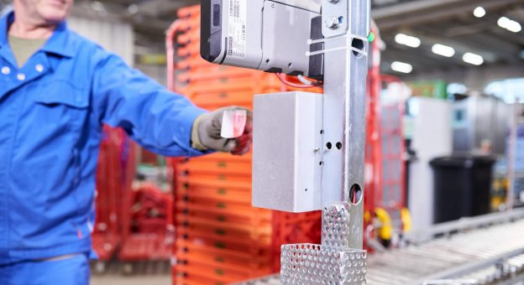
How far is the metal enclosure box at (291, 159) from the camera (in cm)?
126.5
